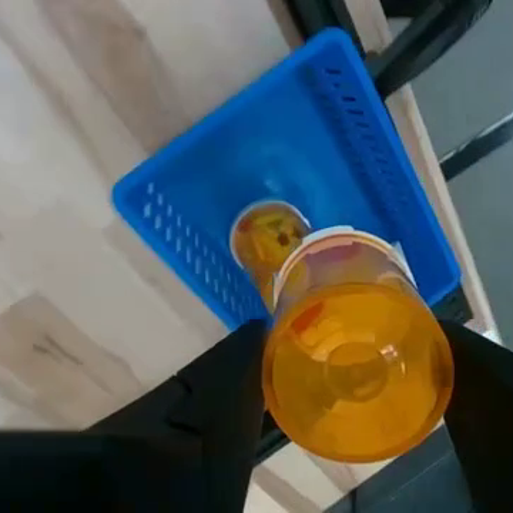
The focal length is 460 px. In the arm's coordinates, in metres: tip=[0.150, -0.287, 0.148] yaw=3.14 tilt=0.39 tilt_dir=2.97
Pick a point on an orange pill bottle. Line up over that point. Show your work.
Orange pill bottle: at (356, 369)
Spot straight below the gripper: (351, 337)
Gap right in the image ~ -0.008 m
Gap up in the image ~ 0.004 m
Image right, in the arm's axes = (cos(yaw), sin(yaw)) = (cos(3.14), sin(3.14)) = (-1.000, 0.002)
Image up, in the arm's axes = (-sin(yaw), cos(yaw)) = (-0.002, -1.000)
Move = gap right * image right + gap up * image up = -0.008 * (-1.000, 0.002) + 0.004 * (-0.002, -1.000) = (0.008, -0.004) m
New position = tip + move = (0.150, -0.287) + (0.008, -0.004) = (0.158, -0.291) m
Length of the move = sqrt(0.008**2 + (-0.004)**2) = 0.009 m
Lined up before moving (within 0.02 m)? 0.009 < 0.02, so yes
